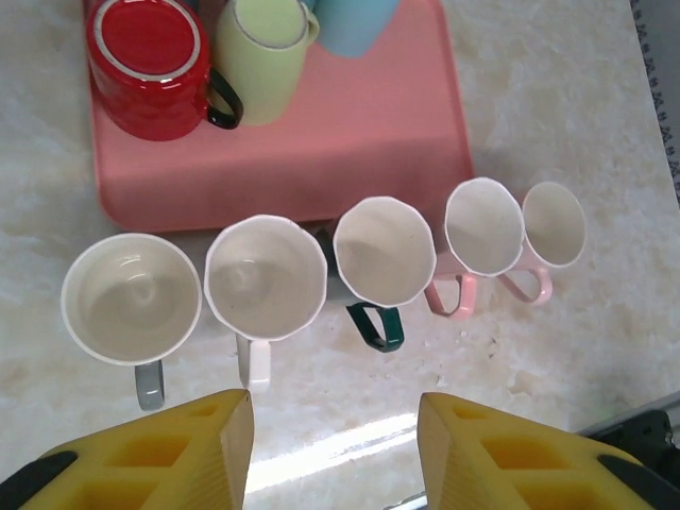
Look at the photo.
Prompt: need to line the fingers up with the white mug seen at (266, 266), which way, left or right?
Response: left

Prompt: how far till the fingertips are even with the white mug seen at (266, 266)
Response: roughly 0.267m

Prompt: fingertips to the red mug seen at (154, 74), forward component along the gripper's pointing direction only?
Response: roughly 0.248m

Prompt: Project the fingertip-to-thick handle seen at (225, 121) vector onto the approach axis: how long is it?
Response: roughly 0.320m

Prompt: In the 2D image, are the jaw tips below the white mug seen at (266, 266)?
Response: yes

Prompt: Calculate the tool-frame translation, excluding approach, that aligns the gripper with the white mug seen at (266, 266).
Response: 0.063m to the left and 0.100m down

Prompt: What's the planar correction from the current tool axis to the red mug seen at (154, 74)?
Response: 0.128m to the left and 0.060m up

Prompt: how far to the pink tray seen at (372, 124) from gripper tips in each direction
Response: 0.038m to the right, 0.004m up and 0.396m forward

